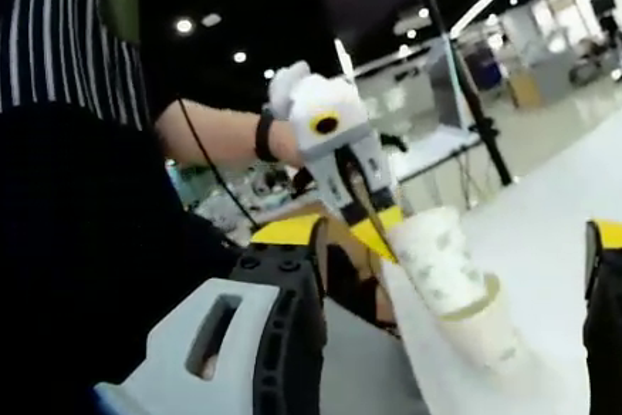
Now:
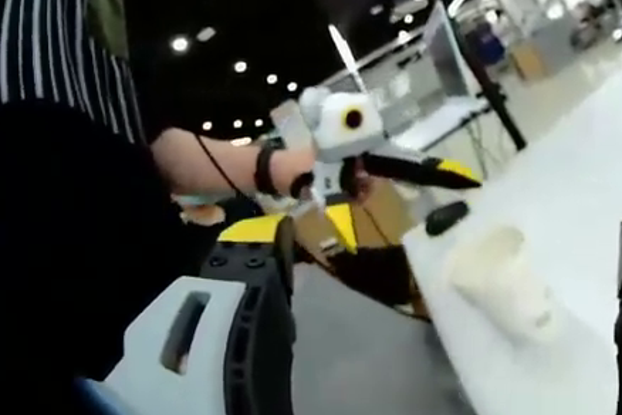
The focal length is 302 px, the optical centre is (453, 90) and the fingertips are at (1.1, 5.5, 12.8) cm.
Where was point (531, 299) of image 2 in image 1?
[497, 335]
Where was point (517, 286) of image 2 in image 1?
[485, 321]
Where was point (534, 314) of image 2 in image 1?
[499, 349]
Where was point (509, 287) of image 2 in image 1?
[477, 321]
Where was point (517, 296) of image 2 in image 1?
[483, 330]
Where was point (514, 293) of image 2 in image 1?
[481, 328]
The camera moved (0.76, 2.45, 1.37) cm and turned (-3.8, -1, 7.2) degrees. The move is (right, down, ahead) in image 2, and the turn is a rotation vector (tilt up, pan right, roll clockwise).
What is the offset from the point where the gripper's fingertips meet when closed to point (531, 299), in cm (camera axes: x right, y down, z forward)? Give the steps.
Same point in image 1: (497, 335)
Lens distortion: too large to triangulate
Estimated depth ~ 18.6 cm
Right of the camera ~ 6.1 cm
Down from the camera ~ 16.2 cm
Offset = (right, down, depth) - fingertips = (6.1, 16.2, 18.6) - (1.1, 5.5, 12.8) = (5.0, 10.7, 5.8) cm
Would the fingertips close on that exact spot? no
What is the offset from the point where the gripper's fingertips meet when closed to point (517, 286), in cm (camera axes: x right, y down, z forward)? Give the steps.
Same point in image 1: (485, 321)
Lens distortion: too large to triangulate
Estimated depth ~ 18.4 cm
Right of the camera ~ 4.7 cm
Down from the camera ~ 14.4 cm
Offset = (right, down, depth) - fingertips = (4.7, 14.4, 18.4) - (1.1, 5.5, 12.8) = (3.6, 8.9, 5.6) cm
Would the fingertips close on that exact spot? no
